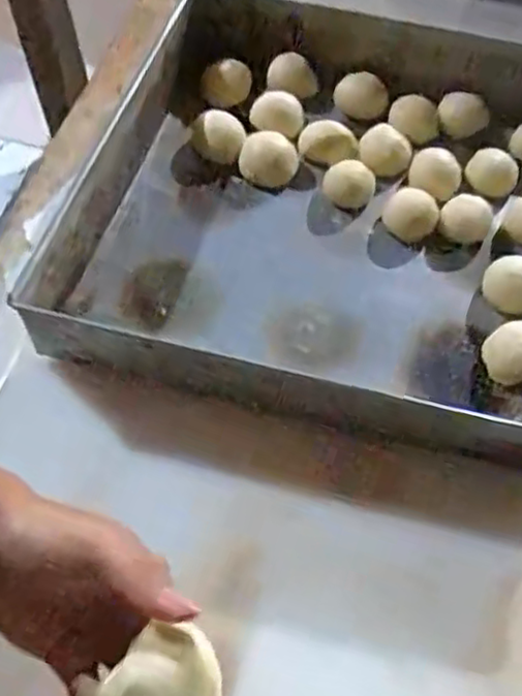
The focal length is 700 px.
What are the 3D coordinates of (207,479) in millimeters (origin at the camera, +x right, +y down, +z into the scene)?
(-38, 96, 505)

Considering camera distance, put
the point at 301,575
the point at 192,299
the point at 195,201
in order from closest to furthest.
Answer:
the point at 301,575 < the point at 192,299 < the point at 195,201

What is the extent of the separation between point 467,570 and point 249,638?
151 mm

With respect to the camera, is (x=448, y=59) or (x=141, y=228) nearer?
(x=141, y=228)

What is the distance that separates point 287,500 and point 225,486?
0.152ft

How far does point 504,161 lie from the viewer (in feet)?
2.174

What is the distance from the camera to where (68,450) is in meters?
0.536

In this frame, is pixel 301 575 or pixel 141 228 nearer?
pixel 301 575

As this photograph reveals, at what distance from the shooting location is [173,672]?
312 millimetres

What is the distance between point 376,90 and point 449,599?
0.502 metres

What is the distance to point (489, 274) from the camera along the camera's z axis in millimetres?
577

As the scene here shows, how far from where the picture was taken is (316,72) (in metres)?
0.727

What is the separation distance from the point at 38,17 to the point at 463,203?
55.84 inches

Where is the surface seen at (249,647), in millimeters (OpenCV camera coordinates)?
(-7, 196, 449)

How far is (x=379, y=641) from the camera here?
1.455 ft

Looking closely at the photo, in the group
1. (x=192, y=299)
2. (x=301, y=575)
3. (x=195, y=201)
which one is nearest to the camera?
(x=301, y=575)

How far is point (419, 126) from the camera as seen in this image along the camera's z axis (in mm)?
691

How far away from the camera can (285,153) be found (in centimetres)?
66.0

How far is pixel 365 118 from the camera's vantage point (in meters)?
0.716

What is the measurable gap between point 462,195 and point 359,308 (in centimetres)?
15.1

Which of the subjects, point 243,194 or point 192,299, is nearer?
point 192,299

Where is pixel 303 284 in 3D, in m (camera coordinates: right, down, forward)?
(0.037, -0.053, 0.592)

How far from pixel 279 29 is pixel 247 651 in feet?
1.864
